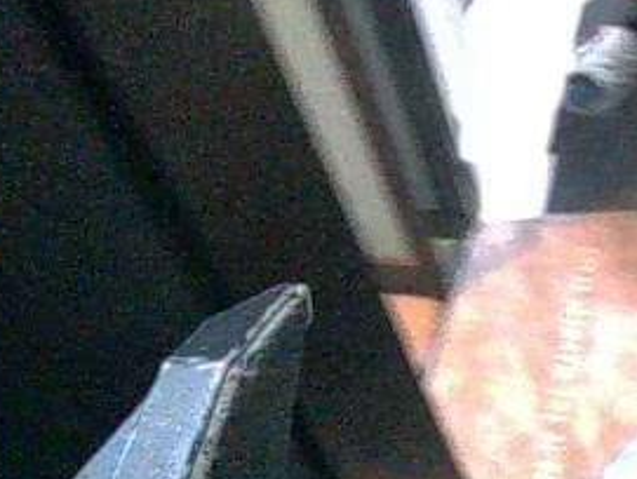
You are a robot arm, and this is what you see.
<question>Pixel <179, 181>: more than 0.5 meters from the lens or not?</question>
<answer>Nope.</answer>
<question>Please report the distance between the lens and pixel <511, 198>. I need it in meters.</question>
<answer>1.296 meters.</answer>
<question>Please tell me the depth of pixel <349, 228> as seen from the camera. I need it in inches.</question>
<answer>16.2 inches.</answer>
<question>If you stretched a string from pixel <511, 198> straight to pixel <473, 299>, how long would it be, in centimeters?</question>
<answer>18.9 centimeters.</answer>
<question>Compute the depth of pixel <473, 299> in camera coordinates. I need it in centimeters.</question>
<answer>118.0 centimeters.</answer>
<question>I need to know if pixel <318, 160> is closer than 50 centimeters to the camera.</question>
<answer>Yep.</answer>
